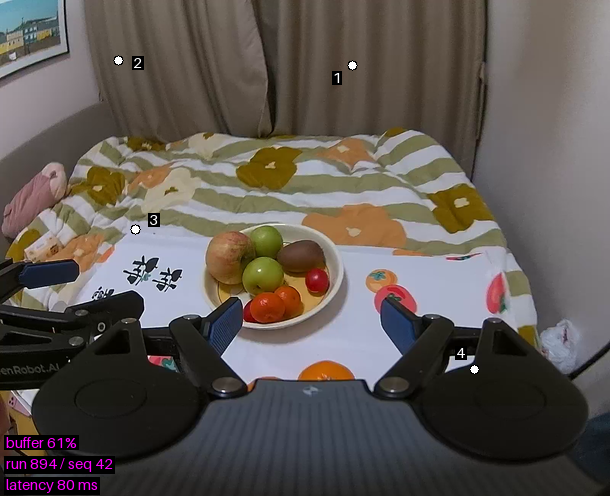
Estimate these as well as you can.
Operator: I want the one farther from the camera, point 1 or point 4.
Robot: point 1
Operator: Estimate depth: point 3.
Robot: 870 millimetres
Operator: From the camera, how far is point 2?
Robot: 1146 millimetres
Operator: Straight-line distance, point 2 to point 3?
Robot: 1150 millimetres
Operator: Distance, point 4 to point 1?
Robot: 1365 millimetres
